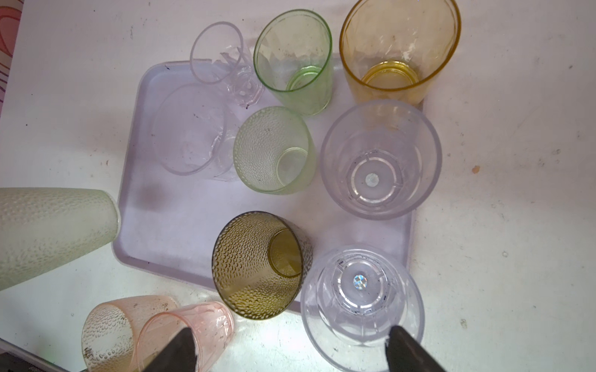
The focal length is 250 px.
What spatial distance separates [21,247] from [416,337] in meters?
0.30

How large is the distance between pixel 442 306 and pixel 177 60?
1.436 feet

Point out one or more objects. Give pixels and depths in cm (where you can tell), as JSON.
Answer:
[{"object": "tray", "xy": [176, 227], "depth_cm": 32.8}, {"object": "clear glass", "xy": [362, 308]}, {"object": "clear tumbler", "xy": [379, 160]}, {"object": "dark olive glass", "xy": [257, 265]}, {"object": "green dimpled glass", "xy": [273, 151]}]

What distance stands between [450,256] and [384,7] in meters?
0.22

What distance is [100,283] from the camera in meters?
0.35

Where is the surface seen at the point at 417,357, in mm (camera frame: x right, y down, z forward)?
(35, 48, 74)

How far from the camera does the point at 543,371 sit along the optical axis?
0.706ft

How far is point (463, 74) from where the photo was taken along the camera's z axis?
0.876 feet

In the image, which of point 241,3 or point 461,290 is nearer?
point 461,290

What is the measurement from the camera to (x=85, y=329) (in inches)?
9.93

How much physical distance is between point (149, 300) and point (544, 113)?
443 millimetres

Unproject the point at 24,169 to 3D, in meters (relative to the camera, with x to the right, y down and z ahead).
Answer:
(-0.492, -0.027, 0.432)

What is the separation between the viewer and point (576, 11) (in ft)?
0.82

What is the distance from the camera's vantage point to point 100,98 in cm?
40.3

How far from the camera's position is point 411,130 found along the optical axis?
8.03 inches

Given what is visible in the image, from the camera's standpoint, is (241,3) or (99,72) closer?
(241,3)

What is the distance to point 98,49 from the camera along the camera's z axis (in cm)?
42.1

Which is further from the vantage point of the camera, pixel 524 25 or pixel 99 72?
pixel 99 72
